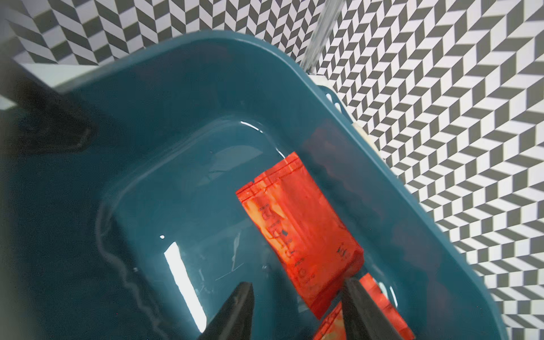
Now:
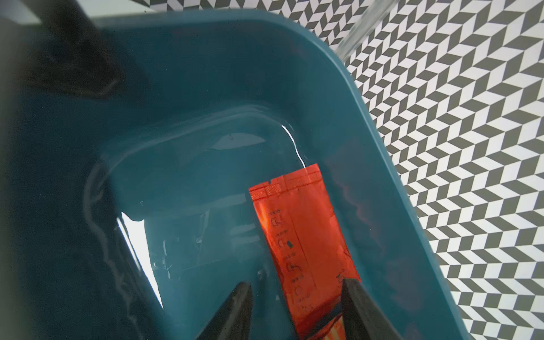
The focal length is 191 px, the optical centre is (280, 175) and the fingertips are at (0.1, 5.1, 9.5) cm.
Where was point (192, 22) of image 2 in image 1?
[139, 61]
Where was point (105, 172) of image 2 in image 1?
[110, 208]
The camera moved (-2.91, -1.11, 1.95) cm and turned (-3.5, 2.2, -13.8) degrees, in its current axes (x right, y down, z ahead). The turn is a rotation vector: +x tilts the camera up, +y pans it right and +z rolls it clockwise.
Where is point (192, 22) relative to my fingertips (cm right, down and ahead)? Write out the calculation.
In image 1: (139, 61)
Lens distortion: small
Corrected for the turn = (139, 61) rotated by (3.5, -2.2, 13.8) degrees = (156, 7)
Shift in x = 156 - 192 = -36 px
Pixels from centre = 156 - 280 = -124 px
Depth = (focal length × move right - pixels from centre × move ahead) / shift = (191 × (-2.91) - (-124) × 1.95) / (-36) = (-555.81 - (-241.8)) / (-36) = -314.01 / (-36) = 8.7 cm
Right of the camera ≈ -4.0 cm
Down from the camera ≈ -6.6 cm
Offset = (right, down, depth) - fingertips = (-4.0, -6.6, 8.7) - (0.1, 5.1, 9.5) = (-4.1, -11.7, -0.8) cm
Between the fingers? no
